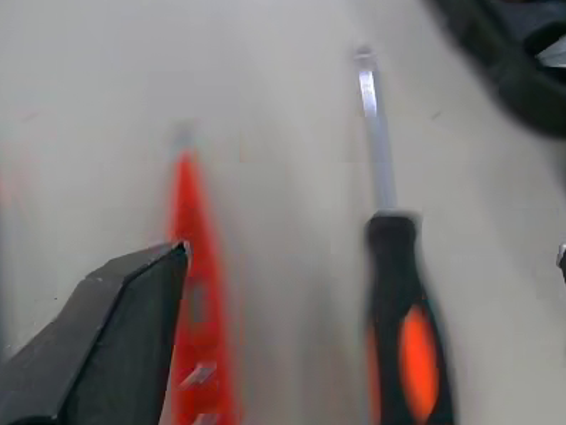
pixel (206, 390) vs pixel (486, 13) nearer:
pixel (206, 390)
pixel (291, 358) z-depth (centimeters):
16
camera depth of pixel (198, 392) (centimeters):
15
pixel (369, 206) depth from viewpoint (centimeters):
19
